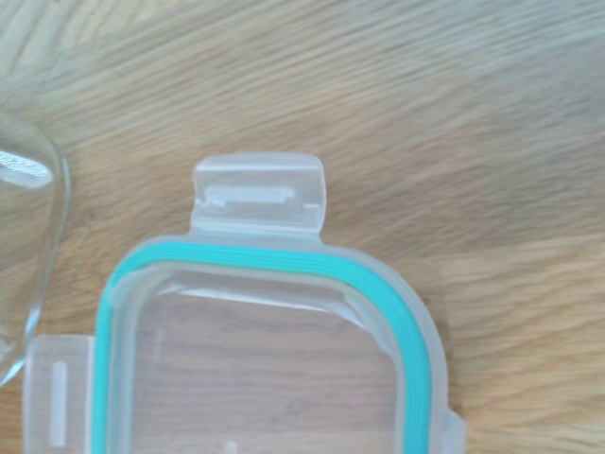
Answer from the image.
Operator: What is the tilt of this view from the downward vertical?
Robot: roughly 24°
